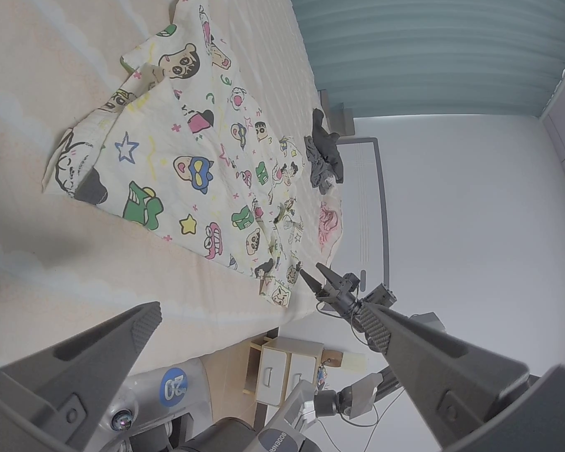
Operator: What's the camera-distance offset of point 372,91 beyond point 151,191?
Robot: Depth difference is 147.2 cm.
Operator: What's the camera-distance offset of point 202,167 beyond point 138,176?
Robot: Depth difference is 7.1 cm.
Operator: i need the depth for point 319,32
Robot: Estimated at 116.6 cm.
